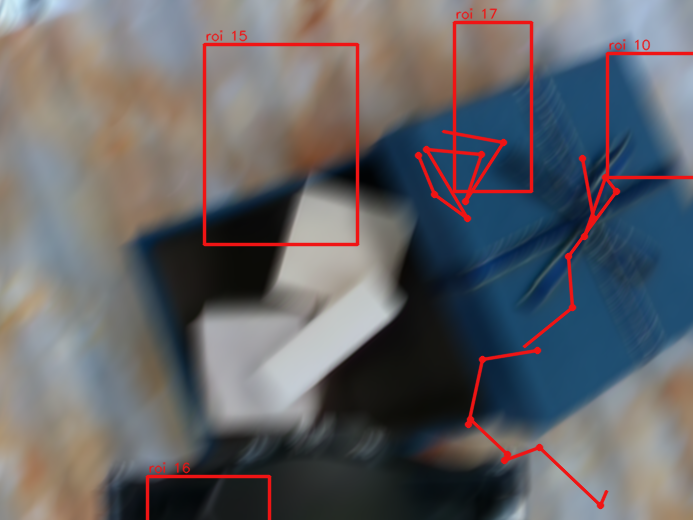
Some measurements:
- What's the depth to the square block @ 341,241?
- 13.2 inches
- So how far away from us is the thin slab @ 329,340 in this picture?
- 12.6 inches
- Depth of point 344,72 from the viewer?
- 15.4 inches
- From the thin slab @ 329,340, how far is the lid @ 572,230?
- 5.1 inches
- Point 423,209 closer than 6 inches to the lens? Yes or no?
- No
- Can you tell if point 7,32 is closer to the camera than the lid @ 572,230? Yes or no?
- No
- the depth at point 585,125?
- 13.2 inches
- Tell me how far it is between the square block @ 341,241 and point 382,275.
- 1.1 inches
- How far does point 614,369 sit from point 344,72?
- 8.7 inches
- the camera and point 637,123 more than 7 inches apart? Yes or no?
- Yes
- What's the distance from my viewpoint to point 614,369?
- 12.5 inches
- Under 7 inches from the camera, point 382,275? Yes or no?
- No
